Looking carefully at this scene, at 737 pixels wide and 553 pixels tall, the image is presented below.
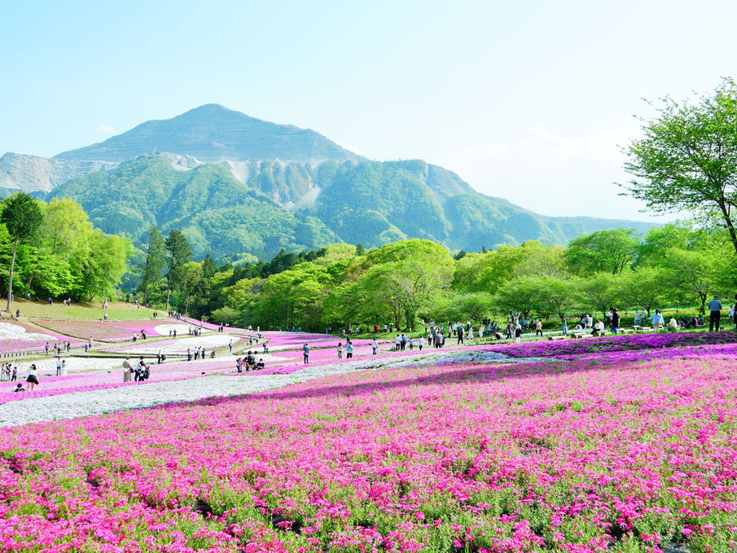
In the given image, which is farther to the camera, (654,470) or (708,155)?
(708,155)

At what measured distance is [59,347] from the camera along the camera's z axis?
51080 mm

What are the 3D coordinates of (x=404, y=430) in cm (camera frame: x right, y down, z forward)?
(86, 373, 1134)

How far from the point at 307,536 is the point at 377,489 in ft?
4.72

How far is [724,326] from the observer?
3200 cm

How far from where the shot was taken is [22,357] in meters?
47.4

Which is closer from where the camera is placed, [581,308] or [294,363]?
[294,363]

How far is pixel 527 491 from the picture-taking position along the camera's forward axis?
23.3 ft

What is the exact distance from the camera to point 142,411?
17.5 meters

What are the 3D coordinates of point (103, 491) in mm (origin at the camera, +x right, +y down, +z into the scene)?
(-4616, 3739, 7969)

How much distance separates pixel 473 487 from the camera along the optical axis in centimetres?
721

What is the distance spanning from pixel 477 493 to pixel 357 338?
196 ft

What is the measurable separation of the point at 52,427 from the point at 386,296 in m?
56.1

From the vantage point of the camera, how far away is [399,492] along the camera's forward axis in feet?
24.4

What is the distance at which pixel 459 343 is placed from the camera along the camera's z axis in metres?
42.6

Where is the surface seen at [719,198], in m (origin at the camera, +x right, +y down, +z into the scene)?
(22.06, -4.91, 30.13)

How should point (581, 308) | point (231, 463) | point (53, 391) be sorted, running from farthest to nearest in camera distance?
point (581, 308)
point (53, 391)
point (231, 463)

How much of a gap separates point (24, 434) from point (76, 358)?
4010 centimetres

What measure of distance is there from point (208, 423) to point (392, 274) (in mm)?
55094

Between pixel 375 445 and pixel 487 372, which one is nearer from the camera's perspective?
pixel 375 445

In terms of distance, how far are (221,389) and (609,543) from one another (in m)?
20.7

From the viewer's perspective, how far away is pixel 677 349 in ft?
72.5

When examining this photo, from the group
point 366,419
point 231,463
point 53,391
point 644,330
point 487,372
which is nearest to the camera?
point 231,463
